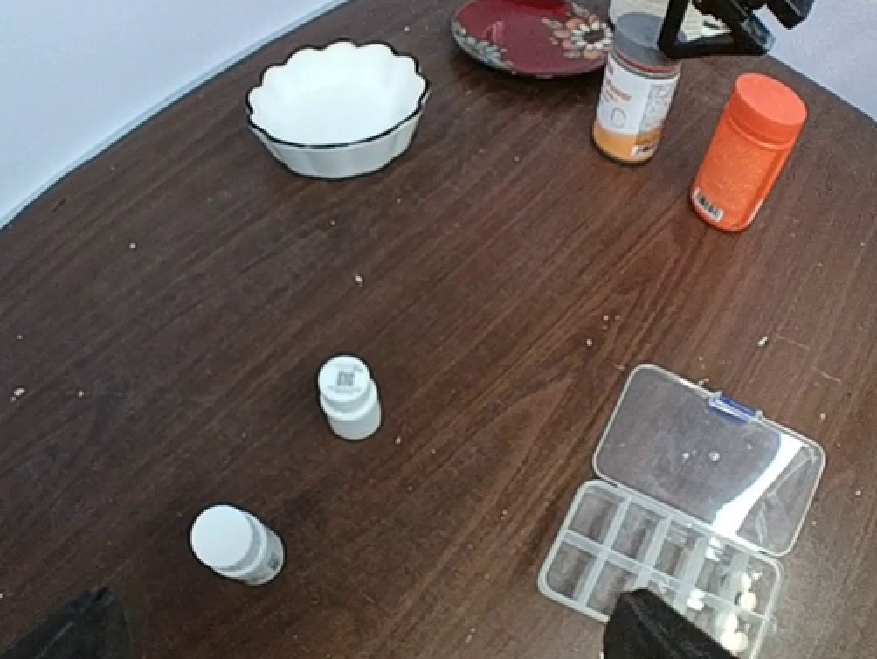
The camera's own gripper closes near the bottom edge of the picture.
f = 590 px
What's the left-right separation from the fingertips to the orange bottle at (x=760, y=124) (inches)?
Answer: right: 9.5
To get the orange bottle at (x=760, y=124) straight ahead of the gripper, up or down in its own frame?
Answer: up
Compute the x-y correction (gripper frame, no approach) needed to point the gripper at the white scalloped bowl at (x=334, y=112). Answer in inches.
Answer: left: 1.1, then up: 2.3
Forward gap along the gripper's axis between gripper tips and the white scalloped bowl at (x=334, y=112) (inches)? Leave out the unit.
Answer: 16.7
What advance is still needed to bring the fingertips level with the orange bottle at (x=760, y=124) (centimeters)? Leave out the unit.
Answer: 25.6
